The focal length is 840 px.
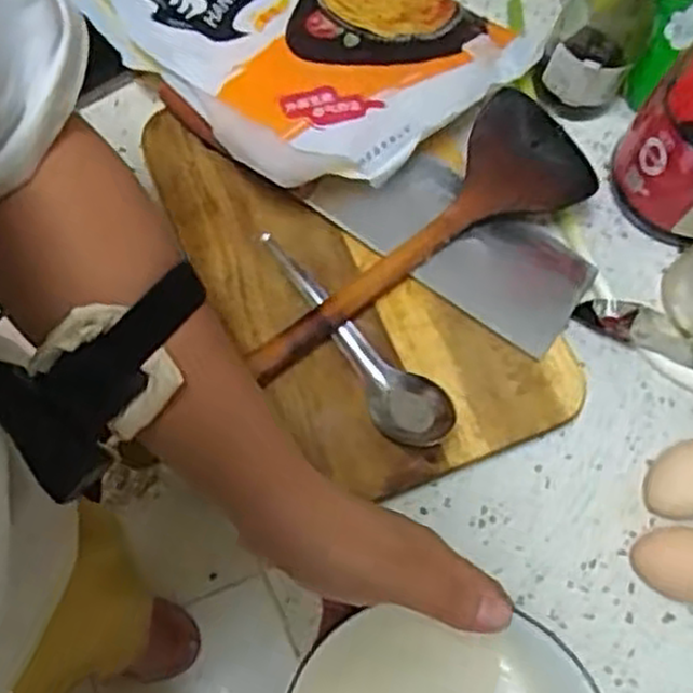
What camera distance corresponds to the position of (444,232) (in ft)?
1.784

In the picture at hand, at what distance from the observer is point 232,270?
1.784 ft

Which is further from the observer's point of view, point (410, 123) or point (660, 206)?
point (660, 206)

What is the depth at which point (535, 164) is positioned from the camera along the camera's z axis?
558 mm

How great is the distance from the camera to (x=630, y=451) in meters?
0.547

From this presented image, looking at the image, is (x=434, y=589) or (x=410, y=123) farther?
(x=410, y=123)

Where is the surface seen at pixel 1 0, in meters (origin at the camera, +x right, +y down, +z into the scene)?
(-0.130, -0.131, 0.302)

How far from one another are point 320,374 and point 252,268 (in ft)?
0.274

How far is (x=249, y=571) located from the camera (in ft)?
4.063

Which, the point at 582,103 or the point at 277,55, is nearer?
the point at 277,55

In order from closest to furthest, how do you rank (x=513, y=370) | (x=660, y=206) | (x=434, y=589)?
(x=434, y=589) < (x=513, y=370) < (x=660, y=206)

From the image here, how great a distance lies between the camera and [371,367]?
52.0cm

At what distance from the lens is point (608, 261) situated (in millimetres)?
593

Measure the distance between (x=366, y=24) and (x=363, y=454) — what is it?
28.9cm

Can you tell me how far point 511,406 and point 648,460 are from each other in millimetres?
95

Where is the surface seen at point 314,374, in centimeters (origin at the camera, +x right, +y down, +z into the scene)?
(-2.1, 1.6, 52.4)

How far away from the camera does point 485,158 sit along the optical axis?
556mm

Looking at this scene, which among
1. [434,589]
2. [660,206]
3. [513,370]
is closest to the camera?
[434,589]

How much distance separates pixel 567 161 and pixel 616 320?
0.353ft

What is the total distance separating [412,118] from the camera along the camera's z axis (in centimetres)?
53.8

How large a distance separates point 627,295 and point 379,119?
20.3 cm

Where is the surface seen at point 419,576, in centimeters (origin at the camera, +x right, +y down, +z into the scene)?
(3.0, 9.8, 36.8)

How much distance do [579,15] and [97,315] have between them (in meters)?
0.392
